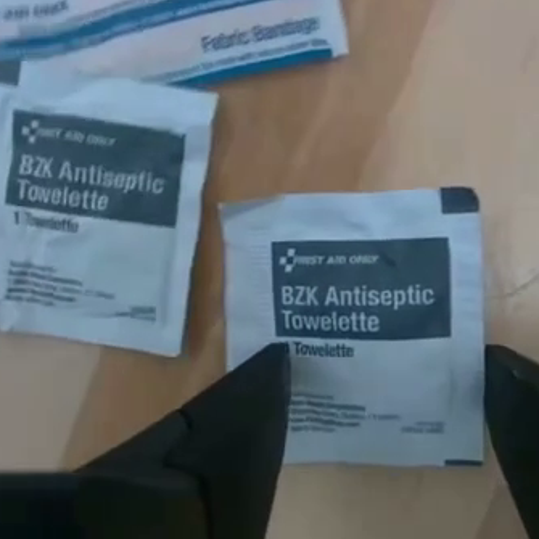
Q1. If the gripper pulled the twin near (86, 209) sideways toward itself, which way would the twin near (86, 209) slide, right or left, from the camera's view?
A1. Right.

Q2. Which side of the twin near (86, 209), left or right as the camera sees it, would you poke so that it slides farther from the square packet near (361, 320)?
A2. Right.

